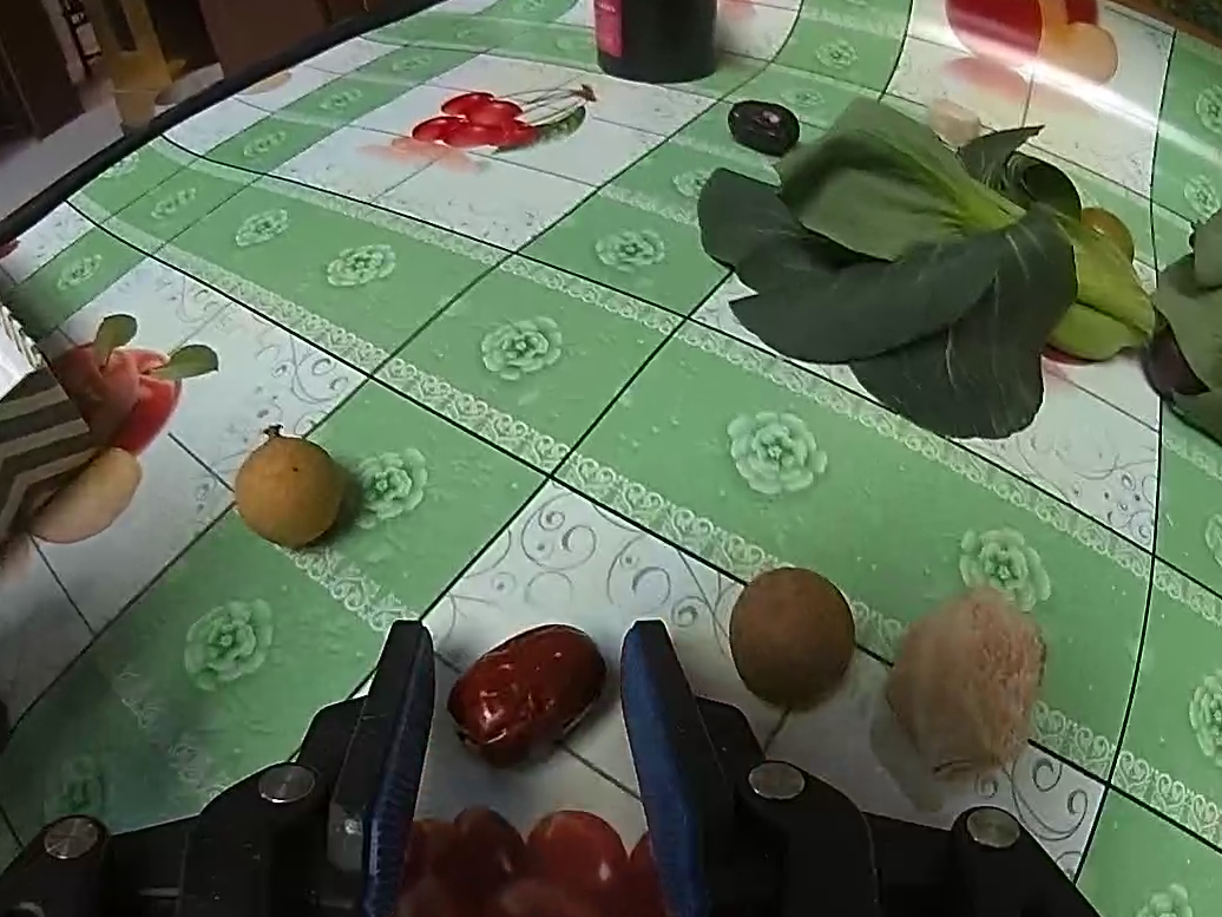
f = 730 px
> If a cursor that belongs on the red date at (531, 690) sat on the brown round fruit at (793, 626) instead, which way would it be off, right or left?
right
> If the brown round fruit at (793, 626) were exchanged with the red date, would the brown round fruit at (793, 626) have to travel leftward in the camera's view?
yes
